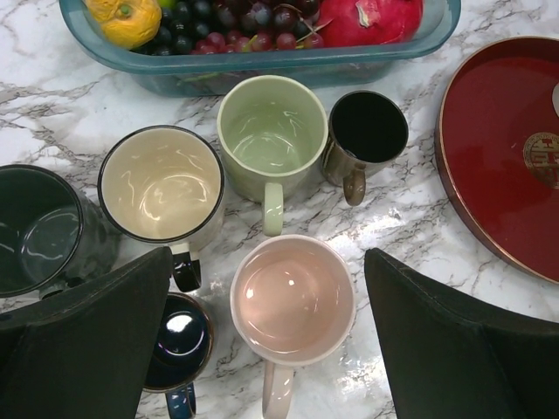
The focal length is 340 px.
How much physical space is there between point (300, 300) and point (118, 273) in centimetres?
22.7

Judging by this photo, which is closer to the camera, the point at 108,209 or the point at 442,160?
the point at 108,209

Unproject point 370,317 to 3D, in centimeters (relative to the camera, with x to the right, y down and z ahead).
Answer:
(8.4, 9.8, 32.3)

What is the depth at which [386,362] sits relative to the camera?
12.1 cm

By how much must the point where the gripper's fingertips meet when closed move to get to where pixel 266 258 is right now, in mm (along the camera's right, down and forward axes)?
(-6, 20, 143)

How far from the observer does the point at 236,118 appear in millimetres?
294

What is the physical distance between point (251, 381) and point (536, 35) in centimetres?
54.5

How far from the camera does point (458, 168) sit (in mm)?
372

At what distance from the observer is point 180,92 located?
35.1 centimetres

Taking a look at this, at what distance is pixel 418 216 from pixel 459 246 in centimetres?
5.3

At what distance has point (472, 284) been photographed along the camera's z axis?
0.344 metres

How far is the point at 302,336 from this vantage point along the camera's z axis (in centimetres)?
29.2

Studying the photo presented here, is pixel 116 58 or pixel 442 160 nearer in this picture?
pixel 116 58

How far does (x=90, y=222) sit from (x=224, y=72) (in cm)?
17.3

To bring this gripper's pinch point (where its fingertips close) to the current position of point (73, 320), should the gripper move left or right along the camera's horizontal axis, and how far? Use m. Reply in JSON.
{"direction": "left", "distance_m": 0.043}

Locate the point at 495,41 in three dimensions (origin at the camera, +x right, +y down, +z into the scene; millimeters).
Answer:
(274, -221, 433)

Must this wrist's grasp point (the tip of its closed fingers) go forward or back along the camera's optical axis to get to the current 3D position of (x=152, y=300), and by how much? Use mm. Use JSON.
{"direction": "back", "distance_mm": 21}

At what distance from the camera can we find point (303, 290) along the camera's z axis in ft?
1.053

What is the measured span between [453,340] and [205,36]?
34.9 centimetres

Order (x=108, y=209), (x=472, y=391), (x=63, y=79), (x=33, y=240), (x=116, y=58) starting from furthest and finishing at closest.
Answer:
(x=63, y=79)
(x=33, y=240)
(x=116, y=58)
(x=108, y=209)
(x=472, y=391)

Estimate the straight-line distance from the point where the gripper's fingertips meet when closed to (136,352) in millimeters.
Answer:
62

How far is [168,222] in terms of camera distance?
32.0 centimetres

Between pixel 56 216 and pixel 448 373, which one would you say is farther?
pixel 56 216

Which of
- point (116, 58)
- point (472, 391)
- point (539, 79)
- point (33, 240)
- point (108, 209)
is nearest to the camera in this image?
point (472, 391)

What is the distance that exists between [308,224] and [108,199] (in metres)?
0.180

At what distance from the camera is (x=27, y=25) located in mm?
359

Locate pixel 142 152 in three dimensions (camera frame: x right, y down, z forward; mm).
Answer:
(-107, -47, 263)
